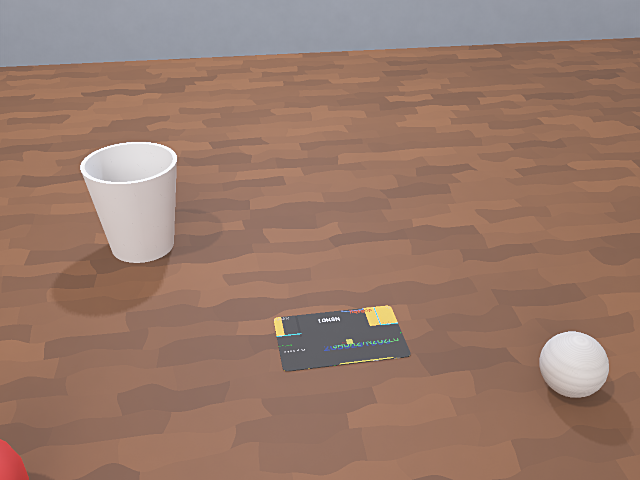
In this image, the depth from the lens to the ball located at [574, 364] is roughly 38.4cm.
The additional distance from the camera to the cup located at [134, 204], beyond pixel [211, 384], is 7.2cm.
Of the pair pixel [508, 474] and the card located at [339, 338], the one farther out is the card located at [339, 338].
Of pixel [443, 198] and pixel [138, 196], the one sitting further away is pixel [443, 198].
